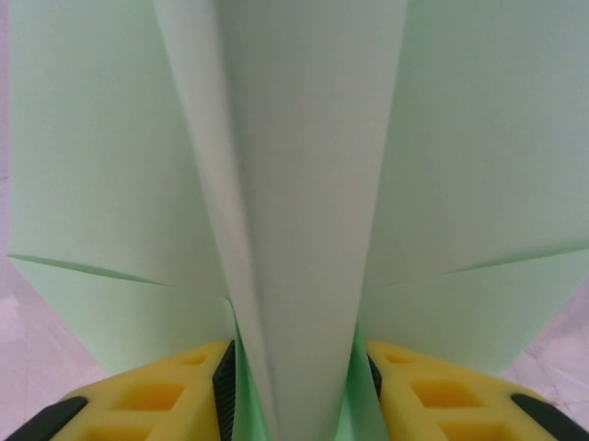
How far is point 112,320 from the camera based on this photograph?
91 millimetres

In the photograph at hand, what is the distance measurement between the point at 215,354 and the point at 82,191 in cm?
4.8

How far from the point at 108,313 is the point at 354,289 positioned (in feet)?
0.202

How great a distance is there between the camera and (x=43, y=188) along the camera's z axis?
8.2 cm

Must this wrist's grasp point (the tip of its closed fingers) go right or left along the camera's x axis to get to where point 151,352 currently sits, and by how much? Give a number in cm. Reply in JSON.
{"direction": "left", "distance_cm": 3.8}

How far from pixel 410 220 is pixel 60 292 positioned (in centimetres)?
8.7

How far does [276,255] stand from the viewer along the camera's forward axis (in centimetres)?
7.8

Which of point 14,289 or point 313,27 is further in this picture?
point 14,289

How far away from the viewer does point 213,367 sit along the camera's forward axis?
74mm

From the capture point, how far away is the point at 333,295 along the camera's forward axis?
0.268 feet

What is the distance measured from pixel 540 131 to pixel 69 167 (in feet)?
0.330

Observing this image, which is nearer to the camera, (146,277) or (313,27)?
(313,27)

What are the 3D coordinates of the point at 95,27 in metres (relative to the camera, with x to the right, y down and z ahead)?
(-0.039, -0.039, 0.071)

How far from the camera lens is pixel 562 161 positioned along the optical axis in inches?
2.92

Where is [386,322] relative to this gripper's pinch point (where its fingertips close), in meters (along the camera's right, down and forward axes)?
(0.022, -0.011, -0.006)

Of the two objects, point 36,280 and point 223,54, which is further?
point 36,280

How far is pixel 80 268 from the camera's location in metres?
0.087

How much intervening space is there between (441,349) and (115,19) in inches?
4.03

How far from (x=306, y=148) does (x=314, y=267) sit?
2.6 cm

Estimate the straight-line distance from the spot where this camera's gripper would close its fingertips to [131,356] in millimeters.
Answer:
43

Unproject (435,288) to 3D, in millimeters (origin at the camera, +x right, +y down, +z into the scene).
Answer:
(34, 15, 84)

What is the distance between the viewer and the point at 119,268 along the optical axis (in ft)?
0.285

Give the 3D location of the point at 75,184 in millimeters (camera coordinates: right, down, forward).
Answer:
(-49, -9, 81)

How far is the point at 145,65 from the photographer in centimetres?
7.3
